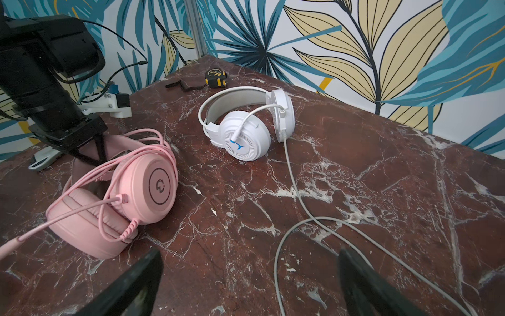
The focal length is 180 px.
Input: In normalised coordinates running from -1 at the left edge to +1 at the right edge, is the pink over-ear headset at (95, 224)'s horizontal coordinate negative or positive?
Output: Negative.
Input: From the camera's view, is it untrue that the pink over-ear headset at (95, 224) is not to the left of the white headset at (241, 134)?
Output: Yes.
